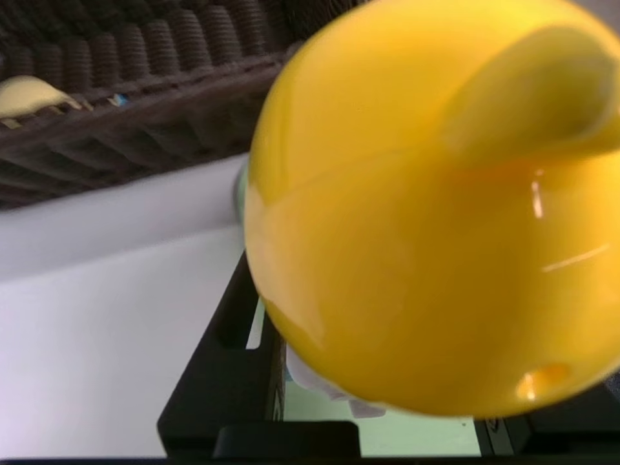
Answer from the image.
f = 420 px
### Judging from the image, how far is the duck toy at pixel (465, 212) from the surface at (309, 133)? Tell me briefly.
Just about 3.1 cm.

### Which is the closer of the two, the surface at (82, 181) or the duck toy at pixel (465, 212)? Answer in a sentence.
The duck toy at pixel (465, 212) is closer to the camera.

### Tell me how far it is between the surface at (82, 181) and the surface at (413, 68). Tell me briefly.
Around 23.5 cm, point to point.

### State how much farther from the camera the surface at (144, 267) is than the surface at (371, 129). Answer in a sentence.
Depth difference is 18.4 cm.

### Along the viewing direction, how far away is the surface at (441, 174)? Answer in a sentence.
It's roughly 6.8 cm from the lens.

